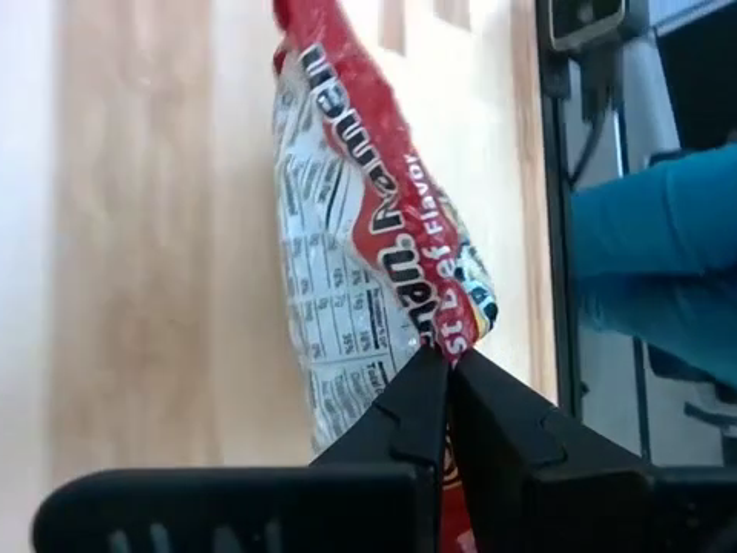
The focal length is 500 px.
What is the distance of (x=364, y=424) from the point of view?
0.069 m

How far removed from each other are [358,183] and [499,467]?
0.067m

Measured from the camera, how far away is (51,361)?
0.148 metres

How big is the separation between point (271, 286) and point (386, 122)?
94 mm

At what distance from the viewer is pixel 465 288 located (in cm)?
10.2

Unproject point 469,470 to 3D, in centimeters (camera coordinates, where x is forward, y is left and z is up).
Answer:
(8.5, -1.8, -3.4)

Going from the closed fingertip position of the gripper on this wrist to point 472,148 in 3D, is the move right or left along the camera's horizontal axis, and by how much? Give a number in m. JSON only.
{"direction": "right", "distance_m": 0.036}

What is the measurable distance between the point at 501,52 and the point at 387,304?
0.222 m

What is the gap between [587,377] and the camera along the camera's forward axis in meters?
0.305

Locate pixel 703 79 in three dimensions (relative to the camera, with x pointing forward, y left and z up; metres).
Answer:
(1.708, -1.210, 0.713)

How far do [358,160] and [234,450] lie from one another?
0.377 feet

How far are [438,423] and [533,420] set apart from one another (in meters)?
0.014

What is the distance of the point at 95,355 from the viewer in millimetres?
154

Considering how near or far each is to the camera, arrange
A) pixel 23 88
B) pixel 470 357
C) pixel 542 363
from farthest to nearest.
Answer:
pixel 542 363 > pixel 23 88 > pixel 470 357

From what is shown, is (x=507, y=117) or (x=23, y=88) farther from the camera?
(x=507, y=117)

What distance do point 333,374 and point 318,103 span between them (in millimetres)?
62

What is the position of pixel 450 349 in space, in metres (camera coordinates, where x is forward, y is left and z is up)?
(0.097, -0.016, -0.014)

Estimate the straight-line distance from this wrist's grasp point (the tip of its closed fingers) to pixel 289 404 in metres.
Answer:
0.094

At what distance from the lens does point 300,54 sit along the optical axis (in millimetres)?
119

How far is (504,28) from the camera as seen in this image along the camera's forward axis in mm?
276

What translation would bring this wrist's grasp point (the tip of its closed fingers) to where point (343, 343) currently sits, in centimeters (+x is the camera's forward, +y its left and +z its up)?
(0.5, 2.3, 0.5)

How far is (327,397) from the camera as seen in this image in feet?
0.383

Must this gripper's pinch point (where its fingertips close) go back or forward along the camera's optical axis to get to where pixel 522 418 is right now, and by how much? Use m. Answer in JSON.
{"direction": "back", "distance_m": 0.039}

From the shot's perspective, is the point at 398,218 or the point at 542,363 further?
the point at 542,363

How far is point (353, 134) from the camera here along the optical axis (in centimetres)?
11.1

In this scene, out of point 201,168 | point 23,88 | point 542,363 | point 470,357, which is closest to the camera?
point 470,357
